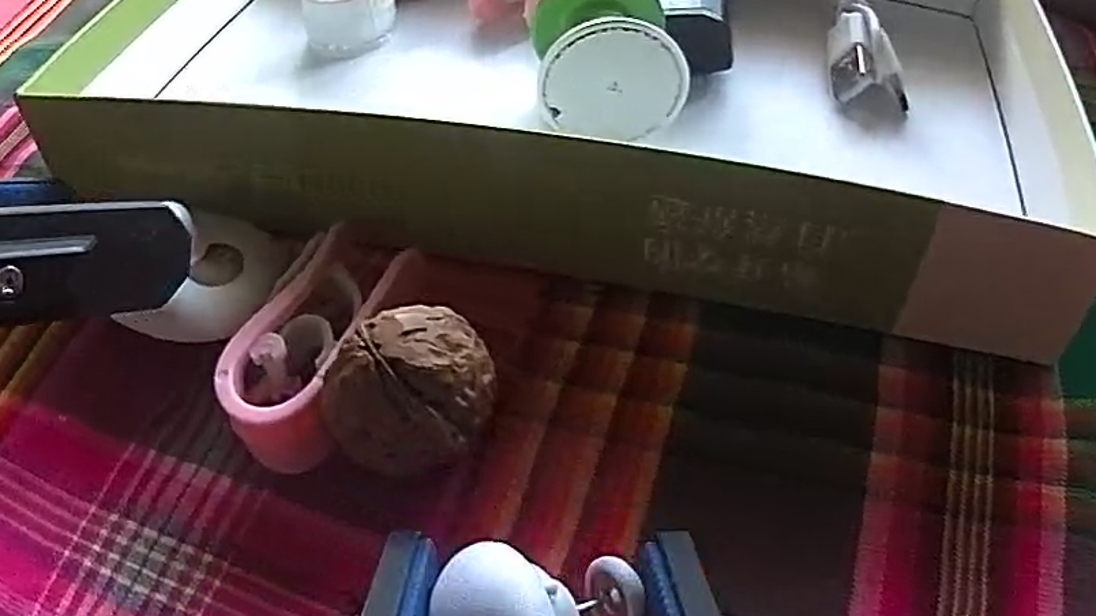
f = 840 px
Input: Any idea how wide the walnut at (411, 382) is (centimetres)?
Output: around 2.8 centimeters
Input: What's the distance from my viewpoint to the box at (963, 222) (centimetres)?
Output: around 12.8 centimeters
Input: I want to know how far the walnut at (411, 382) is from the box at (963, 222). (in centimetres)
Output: around 9.5 centimeters
